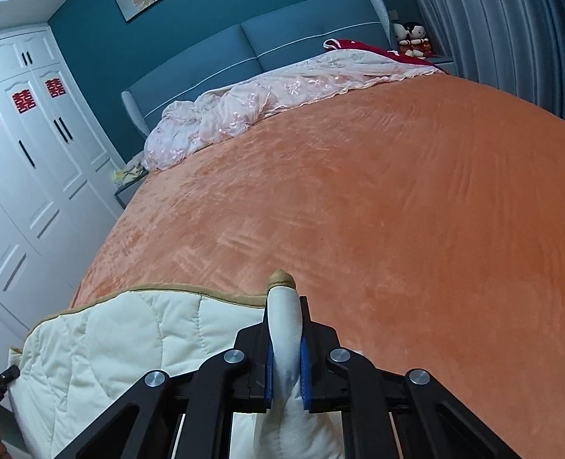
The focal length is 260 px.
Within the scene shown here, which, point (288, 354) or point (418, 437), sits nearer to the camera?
point (418, 437)

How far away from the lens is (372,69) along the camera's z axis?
1.07 metres

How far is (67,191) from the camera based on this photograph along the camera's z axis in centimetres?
127.0

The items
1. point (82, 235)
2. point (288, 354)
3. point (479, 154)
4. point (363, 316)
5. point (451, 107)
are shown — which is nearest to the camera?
point (288, 354)

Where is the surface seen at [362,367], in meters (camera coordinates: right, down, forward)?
(0.025, 0.042, 0.069)

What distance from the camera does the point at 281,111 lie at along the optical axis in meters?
1.18

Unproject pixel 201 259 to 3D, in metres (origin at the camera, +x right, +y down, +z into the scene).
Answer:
(-0.161, 0.060, 0.496)

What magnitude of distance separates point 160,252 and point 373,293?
20.30 inches

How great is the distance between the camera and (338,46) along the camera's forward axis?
4.049 ft

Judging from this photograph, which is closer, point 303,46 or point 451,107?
point 451,107

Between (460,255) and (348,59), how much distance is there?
4.132 feet

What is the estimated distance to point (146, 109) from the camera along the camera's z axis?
1518mm

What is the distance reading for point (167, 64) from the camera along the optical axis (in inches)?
54.74

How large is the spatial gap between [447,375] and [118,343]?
1.171 feet

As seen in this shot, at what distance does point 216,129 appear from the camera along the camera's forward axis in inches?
47.58

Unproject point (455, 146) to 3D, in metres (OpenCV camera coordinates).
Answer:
(0.377, -0.187, 0.450)

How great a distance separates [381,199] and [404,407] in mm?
397

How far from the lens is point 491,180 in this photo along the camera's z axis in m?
0.34

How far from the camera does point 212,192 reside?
0.73 meters

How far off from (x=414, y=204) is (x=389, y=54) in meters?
1.28

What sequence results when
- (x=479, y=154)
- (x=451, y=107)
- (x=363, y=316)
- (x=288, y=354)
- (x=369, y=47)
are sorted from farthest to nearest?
(x=369, y=47) → (x=451, y=107) → (x=479, y=154) → (x=363, y=316) → (x=288, y=354)

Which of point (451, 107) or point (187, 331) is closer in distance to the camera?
point (187, 331)

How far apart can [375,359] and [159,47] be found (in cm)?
207.5
